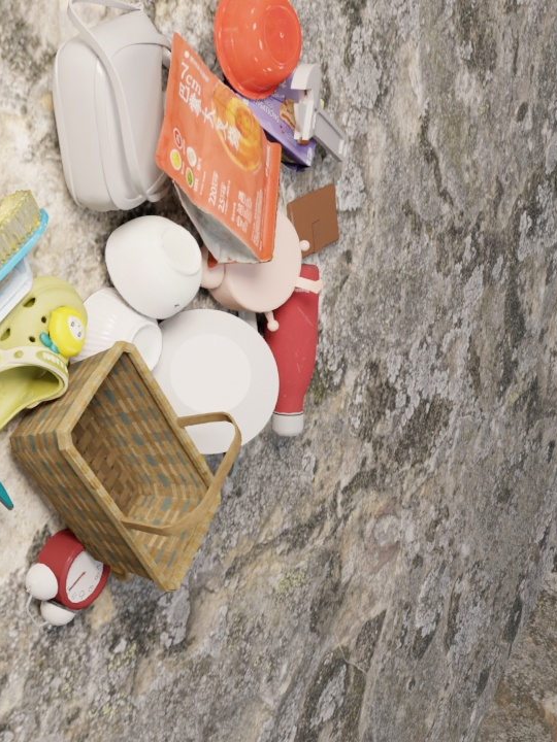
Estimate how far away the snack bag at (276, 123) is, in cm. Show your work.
Opposite edges: (271, 93), (309, 167)
Real size parallel to the image plane: about 10.2 cm
Apparent size = sqrt((309 - 271)^2 + (167 - 93)^2) = 83 px
Focal length: about 950 px
Depth = focal length * real size / apparent size = 950 * 10.2 / 83 = 116.7 cm
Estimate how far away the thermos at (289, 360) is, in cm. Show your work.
Opposite edges: (303, 263), (293, 436)
Real size parallel to the image plane: about 23.9 cm
Apparent size = sqrt((303 - 293)^2 + (436 - 263)^2) = 173 px
Depth = focal length * real size / apparent size = 950 * 23.9 / 173 = 131.2 cm
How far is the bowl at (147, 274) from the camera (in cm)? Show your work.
Opposite edges: (154, 215), (154, 319)
Real size parallel to the image plane: about 11.2 cm
Apparent size = 319 - 215 = 104 px
Depth = focal length * real size / apparent size = 950 * 11.2 / 104 = 102.3 cm
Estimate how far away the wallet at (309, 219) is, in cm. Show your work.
Opposite edges: (307, 193), (332, 243)
Real size parallel to the image plane: about 8.0 cm
Apparent size = sqrt((332 - 307)^2 + (243 - 193)^2) = 56 px
Depth = focal length * real size / apparent size = 950 * 8.0 / 56 = 135.7 cm
